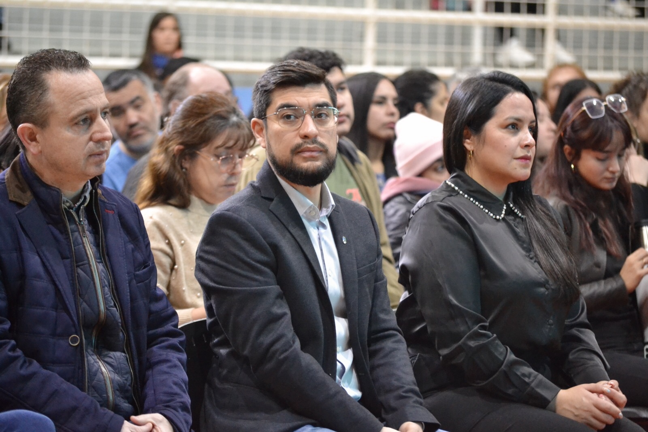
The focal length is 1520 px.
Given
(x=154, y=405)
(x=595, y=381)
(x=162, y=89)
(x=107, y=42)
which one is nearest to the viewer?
(x=154, y=405)

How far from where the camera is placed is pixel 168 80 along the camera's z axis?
361 inches

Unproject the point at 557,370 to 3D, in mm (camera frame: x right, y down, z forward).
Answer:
(826, 545, 5383)

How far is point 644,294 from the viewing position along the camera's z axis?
6.20 metres

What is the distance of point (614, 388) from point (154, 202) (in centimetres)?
200

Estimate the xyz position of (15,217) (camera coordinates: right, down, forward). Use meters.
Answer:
(-0.79, 0.00, 3.88)

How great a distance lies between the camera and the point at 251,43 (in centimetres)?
1230

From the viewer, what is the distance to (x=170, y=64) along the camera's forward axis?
10086 mm

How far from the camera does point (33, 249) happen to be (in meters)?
3.88

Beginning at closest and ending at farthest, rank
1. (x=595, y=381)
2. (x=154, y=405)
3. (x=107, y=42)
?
(x=154, y=405) → (x=595, y=381) → (x=107, y=42)

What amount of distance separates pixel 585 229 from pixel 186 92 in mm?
2946

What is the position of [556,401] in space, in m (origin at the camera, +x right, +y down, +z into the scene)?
(0.73, 0.58, 4.79)

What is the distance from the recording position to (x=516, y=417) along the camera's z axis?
15.3ft

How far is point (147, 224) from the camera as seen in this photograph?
568 cm

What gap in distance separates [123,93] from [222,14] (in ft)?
12.9

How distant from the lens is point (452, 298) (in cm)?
482

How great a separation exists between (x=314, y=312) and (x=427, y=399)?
0.84 m

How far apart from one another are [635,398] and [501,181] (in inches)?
39.2

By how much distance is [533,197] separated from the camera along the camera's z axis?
217 inches

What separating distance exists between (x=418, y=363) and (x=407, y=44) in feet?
27.0

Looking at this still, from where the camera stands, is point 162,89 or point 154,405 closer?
point 154,405

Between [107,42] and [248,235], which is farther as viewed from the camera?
[107,42]

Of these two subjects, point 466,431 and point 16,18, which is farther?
point 16,18
